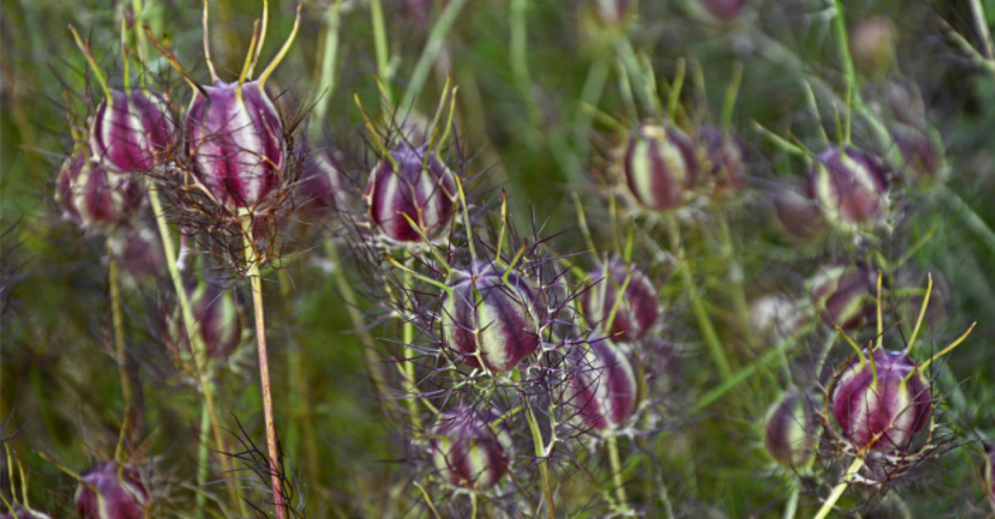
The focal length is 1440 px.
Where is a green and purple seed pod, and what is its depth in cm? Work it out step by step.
Location: (493, 318)
Opposite edges: (459, 271), (522, 358)
Apparent size = √((522 - 459)² + (358 - 271)²) = 107 px
Physical size ≈ 2.1 cm
Depth = focal length · physical size / apparent size = 1440 · 2.1 / 107 = 28.3 cm
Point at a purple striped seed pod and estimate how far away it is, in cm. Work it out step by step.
Location: (236, 143)
Opposite edges: (219, 81), (253, 206)
Apparent size = √((253 - 219)² + (206 - 81)²) = 130 px
Physical size ≈ 2.6 cm
Depth = focal length · physical size / apparent size = 1440 · 2.6 / 130 = 28.8 cm
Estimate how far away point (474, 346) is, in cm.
28.1
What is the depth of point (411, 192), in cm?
31.0
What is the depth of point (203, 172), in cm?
29.1
